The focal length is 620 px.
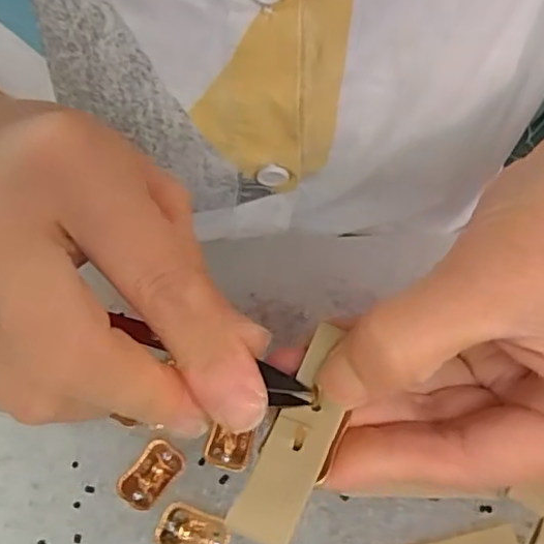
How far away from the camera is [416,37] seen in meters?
0.208

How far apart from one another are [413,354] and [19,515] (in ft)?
0.606

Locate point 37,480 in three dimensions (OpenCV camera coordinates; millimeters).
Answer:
(-96, 85, 249)

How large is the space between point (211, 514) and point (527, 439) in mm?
136

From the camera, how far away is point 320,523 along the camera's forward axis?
0.235 m

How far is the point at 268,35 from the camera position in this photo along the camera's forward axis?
0.208m

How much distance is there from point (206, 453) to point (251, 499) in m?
0.113

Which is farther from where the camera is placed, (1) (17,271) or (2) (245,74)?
(2) (245,74)

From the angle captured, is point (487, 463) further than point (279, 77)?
No

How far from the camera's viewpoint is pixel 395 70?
0.217 metres

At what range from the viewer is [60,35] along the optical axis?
210mm

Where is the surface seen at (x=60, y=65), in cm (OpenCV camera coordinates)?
(-7.3, -7.1, 21.5)

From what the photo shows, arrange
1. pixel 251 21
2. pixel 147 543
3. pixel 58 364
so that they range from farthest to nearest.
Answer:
pixel 147 543, pixel 251 21, pixel 58 364

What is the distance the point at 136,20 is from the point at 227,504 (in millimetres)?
181

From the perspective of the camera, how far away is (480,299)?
0.140 m

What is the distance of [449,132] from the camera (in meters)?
0.242

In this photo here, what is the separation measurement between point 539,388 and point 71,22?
183mm

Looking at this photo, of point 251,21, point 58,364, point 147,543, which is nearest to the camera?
point 58,364

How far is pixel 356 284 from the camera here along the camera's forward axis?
0.292 m

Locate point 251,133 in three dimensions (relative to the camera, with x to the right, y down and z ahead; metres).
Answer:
(-0.007, -0.051, 0.228)

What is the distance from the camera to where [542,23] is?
8.96 inches

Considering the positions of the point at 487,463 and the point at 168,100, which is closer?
the point at 487,463
